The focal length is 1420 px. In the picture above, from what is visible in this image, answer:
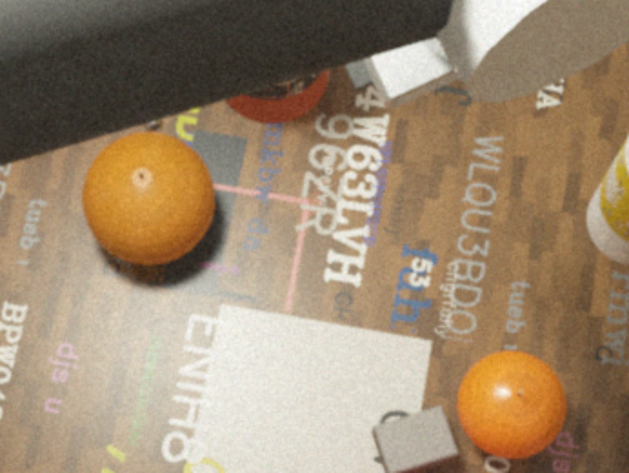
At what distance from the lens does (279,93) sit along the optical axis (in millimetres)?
895

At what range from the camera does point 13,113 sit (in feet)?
1.20

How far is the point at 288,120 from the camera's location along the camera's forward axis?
94.2 cm

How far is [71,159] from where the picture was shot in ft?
3.06

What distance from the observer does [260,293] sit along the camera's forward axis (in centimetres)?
90.7
